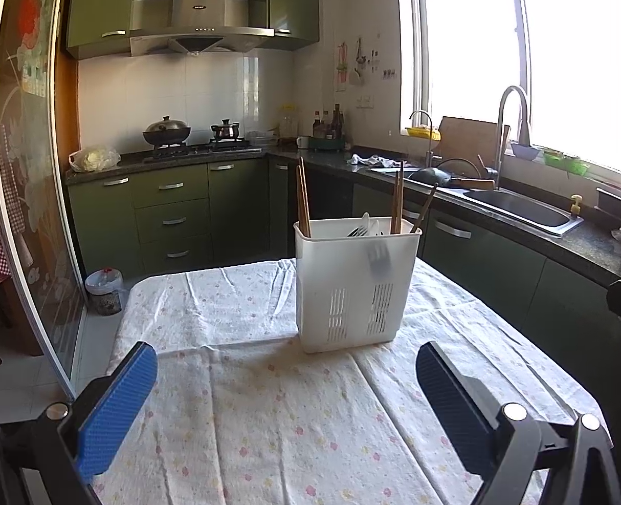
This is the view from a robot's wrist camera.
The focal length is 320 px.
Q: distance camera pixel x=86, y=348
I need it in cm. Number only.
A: 127.0
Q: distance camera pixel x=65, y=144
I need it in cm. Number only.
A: 144.1
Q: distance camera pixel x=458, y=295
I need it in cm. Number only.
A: 52.6
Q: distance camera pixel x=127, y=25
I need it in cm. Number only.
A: 132.1
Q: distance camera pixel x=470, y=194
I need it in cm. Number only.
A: 99.1
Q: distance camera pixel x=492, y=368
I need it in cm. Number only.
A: 35.3
